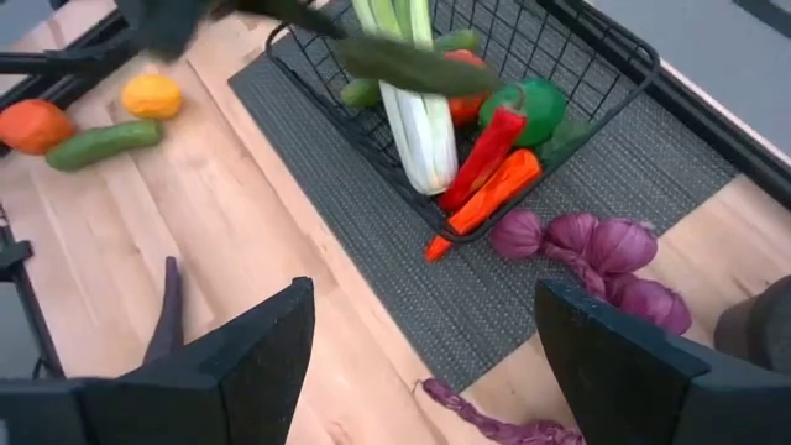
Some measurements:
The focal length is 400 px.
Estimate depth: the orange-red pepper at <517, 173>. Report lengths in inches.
15.5 in
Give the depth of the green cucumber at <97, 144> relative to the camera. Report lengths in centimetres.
52.0 cm
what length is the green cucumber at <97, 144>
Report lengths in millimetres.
157 mm
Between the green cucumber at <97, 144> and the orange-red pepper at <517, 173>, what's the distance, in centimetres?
52.9 cm
